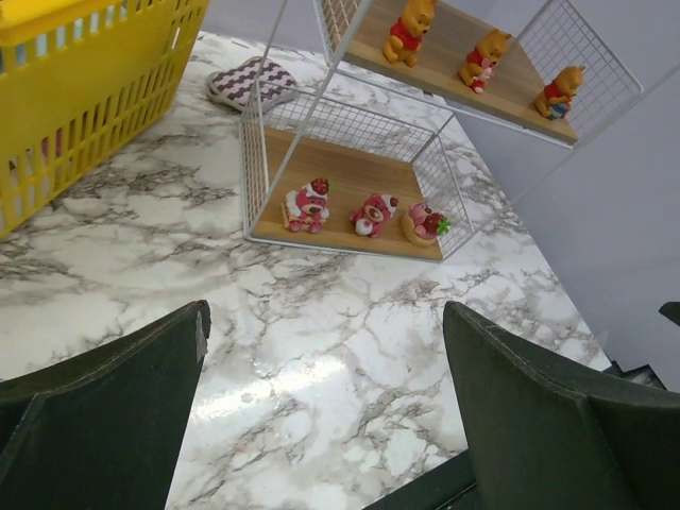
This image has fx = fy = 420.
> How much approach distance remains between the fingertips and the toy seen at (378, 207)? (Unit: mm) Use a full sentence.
The remaining forward travel before the fingers are even with the toy seen at (378, 207) is 314 millimeters.
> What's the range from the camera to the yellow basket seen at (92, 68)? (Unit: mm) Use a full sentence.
The distance between the camera and the yellow basket comes out to 320 millimeters.
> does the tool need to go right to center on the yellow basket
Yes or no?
No
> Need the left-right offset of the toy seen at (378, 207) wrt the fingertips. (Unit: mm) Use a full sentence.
Measured left/right from the fingertips, the toy seen at (378, 207) sits 53 millimeters right.
